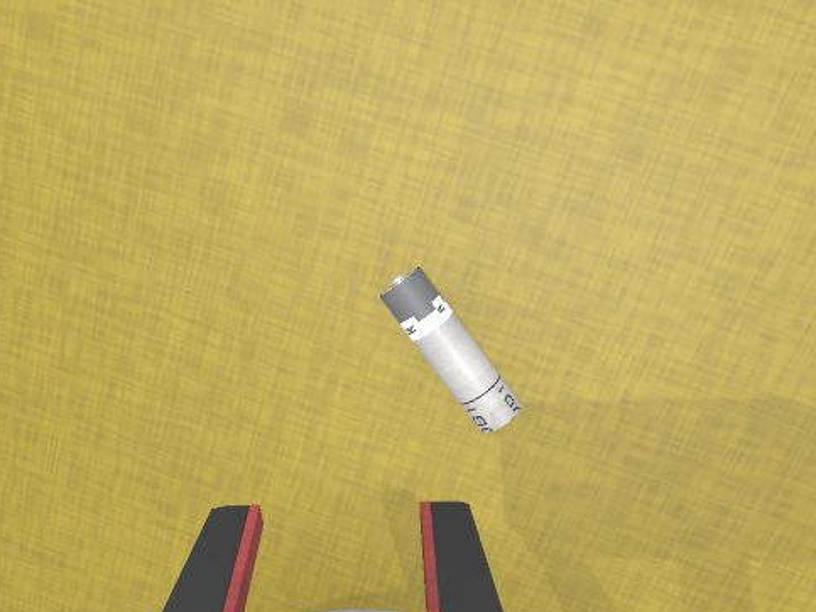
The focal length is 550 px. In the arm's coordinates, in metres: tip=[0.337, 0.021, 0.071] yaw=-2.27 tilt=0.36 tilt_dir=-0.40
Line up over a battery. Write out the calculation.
Battery: at (451, 350)
Going straight down, the gripper lands at: (388, 377)
Error right in the picture ≈ 0.020 m
Error up in the picture ≈ 0.013 m
Picture right, in the arm's axes = (cos(yaw), sin(yaw)) = (cos(-2.27), sin(-2.27)) = (-0.644, -0.765)
Picture up, in the arm's axes = (-sin(yaw), cos(yaw)) = (0.765, -0.644)
Move = error right × picture right + error up × picture up = 0.020 × (-0.644, -0.765) + 0.013 × (0.765, -0.644) = (-0.003, -0.024) m
Target = tip + move = (0.337, 0.021) + (-0.003, -0.024) = (0.334, -0.003) m
Length of the move = √((-0.003)² + (-0.024)²) = 0.024 m
Lined up before moving (within 0.02 m)? 0.024 ≥ 0.02, so no
